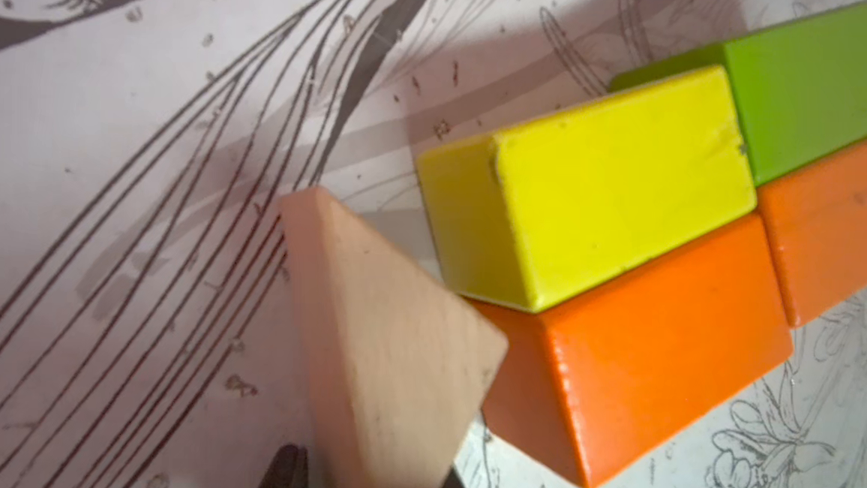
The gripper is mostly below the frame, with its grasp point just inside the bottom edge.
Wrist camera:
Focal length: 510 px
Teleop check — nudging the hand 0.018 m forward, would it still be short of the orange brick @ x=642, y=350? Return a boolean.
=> false
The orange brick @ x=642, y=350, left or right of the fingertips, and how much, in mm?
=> Roughly 50 mm to the right.
